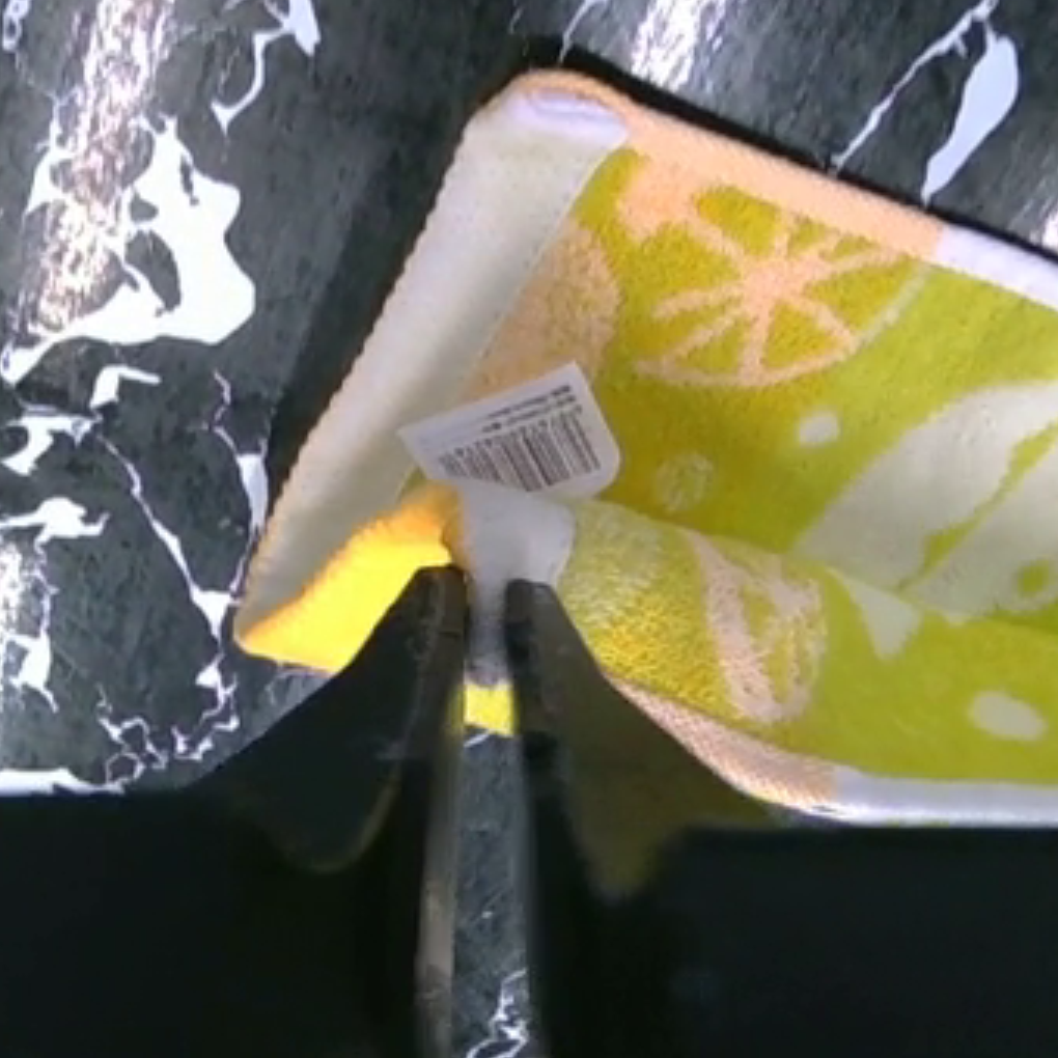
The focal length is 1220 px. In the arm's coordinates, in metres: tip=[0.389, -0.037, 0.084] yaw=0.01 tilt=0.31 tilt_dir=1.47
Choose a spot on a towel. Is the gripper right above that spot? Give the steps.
Towel: pixel (919, 521)
Spot straight below the gripper: (481, 335)
Offset right in the picture: about 0.084 m
Offset up in the picture: about -0.040 m
Picture right, in the arm's axes = (cos(yaw), sin(yaw)) = (cos(0.01), sin(0.01)) = (1.000, 0.010)
Picture up, in the arm's axes = (-sin(yaw), cos(yaw)) = (-0.010, 1.000)
Move = offset right * picture right + offset up * picture up = 0.084 * (1.000, 0.010) + (-0.040) * (-0.010, 1.000) = (0.084, -0.039) m
Goal = tip + move = (0.389, -0.037) + (0.084, -0.039) = (0.473, -0.076) m
Length of the move = sqrt(0.084^2 + (-0.039)^2) = 0.093 m
Lined up (within 0.02 m)? 0.093 >= 0.02, so no
